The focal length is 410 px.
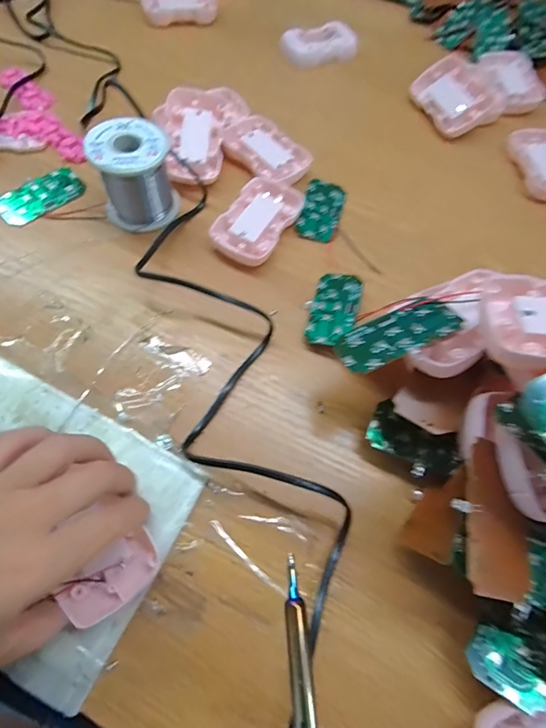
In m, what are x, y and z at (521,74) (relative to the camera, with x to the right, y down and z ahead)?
(0.286, -0.333, 0.467)

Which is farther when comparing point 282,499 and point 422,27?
point 422,27

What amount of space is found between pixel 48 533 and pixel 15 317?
20.3 cm

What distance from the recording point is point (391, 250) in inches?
14.57

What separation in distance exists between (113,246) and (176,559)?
255mm

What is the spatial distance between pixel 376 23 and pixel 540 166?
1.023ft

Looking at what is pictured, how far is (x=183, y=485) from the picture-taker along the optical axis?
26.2 cm

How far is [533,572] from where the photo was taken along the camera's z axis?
0.201 meters

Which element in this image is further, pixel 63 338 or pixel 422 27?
pixel 422 27

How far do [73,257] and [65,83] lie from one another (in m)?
0.236

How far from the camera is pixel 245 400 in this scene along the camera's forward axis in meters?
0.295

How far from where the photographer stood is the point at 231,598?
9.55 inches

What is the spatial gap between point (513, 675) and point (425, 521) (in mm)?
80

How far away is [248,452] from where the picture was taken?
0.918 feet

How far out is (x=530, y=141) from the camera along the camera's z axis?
41.9 centimetres

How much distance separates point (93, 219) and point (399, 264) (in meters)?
0.277

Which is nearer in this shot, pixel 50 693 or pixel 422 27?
pixel 50 693

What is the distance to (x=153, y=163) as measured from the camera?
0.314m

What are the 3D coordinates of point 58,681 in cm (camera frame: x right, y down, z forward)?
(-11.5, 17.0, 21.8)

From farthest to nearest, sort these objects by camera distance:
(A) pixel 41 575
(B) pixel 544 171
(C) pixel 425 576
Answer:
(B) pixel 544 171, (C) pixel 425 576, (A) pixel 41 575

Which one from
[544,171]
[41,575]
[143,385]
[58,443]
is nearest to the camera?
[41,575]

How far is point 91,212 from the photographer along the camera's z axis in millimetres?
364

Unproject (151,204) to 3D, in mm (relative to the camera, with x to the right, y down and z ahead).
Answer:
(-104, -136, 346)
